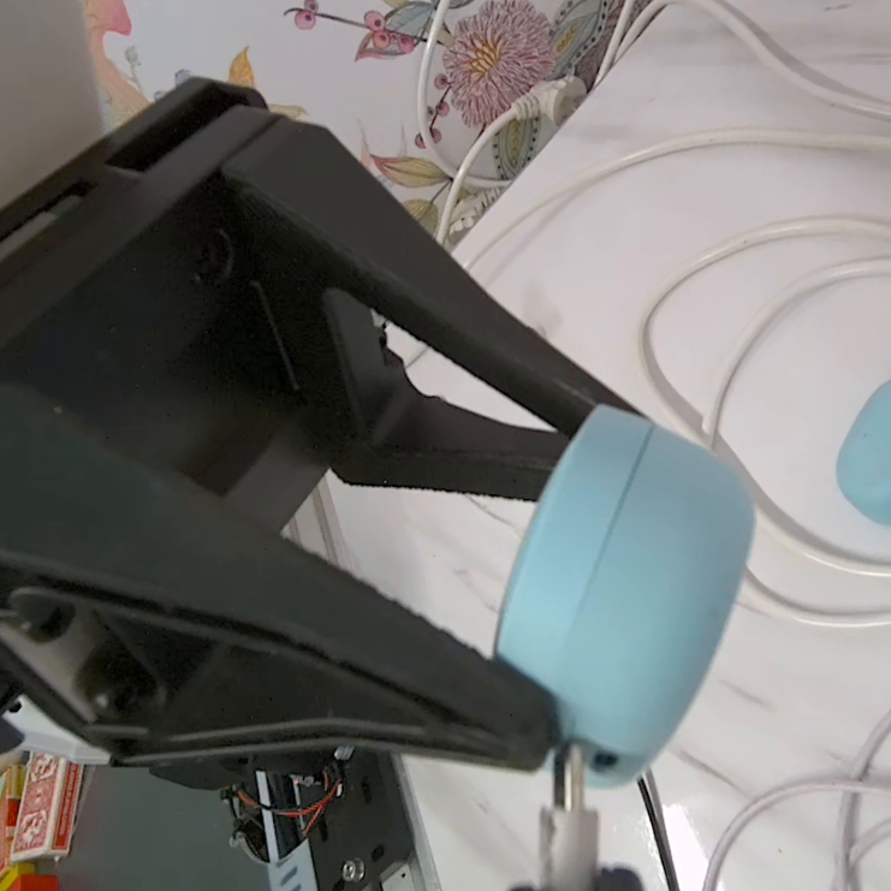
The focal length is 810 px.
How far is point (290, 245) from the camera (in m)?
0.128
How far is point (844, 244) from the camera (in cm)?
40.5
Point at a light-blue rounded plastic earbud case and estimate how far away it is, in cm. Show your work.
Pixel: (624, 580)
Edges: (516, 562), (720, 641)
Size in pixels = sqrt((720 - 516)^2 + (641 - 562)^2) = 219 px
Physical size ≈ 2.6 cm
Depth = focal length * physical size / size in pixels = 810 * 2.6 / 219 = 9.6 cm
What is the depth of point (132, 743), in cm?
12.5
